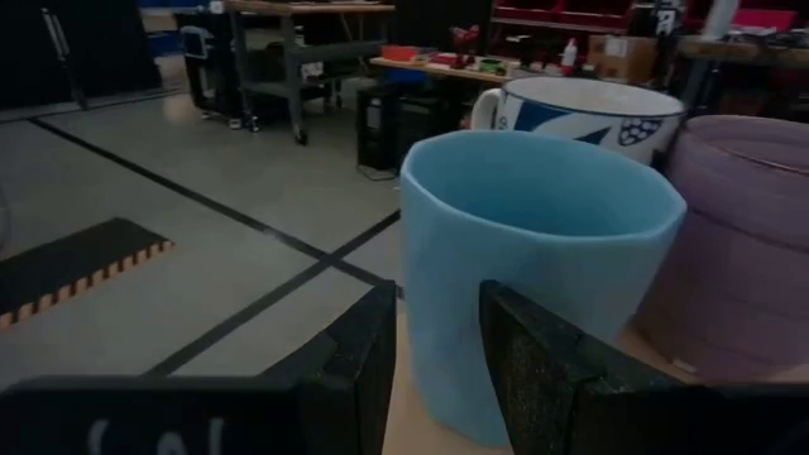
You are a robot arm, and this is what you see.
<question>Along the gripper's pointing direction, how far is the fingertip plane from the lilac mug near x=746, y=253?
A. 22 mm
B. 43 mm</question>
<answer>B.</answer>
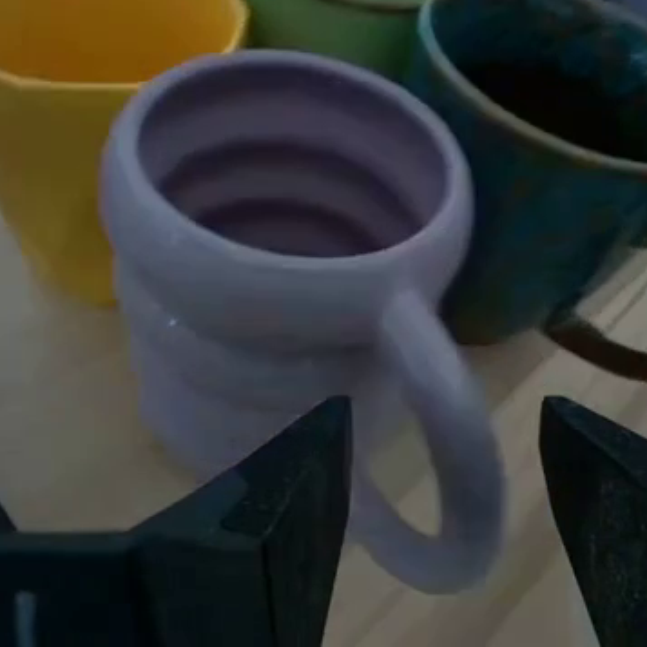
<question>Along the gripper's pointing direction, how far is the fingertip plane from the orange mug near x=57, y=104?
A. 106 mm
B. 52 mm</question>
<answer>B.</answer>
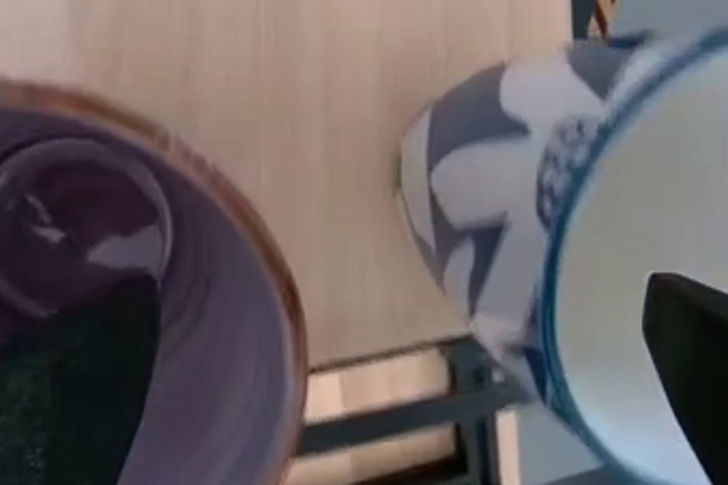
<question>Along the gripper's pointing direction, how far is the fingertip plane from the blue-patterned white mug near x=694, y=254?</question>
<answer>15 mm.</answer>
